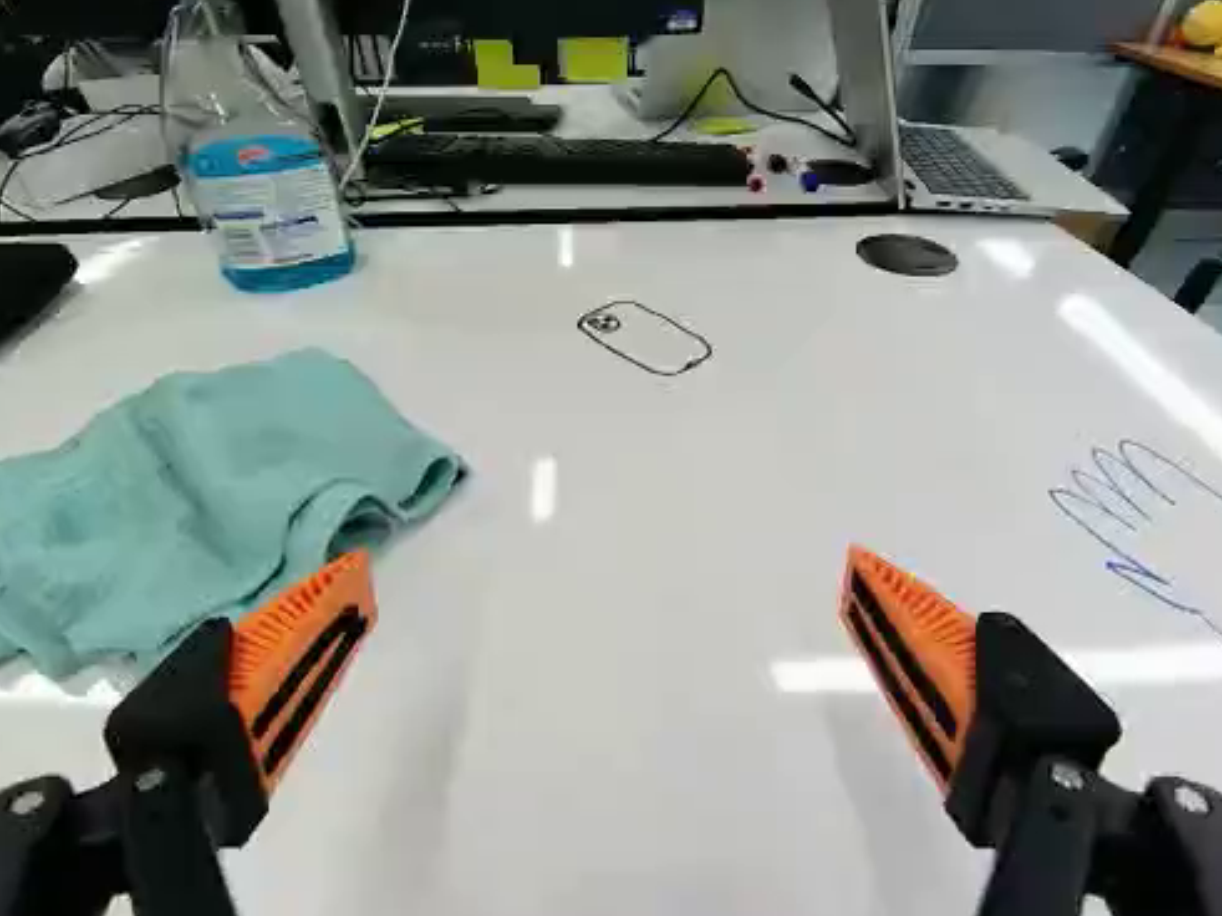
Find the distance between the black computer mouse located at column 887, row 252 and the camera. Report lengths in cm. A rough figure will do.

56 centimetres

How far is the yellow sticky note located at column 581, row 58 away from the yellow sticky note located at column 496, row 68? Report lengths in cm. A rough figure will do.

10 centimetres

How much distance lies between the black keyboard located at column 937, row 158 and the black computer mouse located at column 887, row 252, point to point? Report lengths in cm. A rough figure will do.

26 centimetres

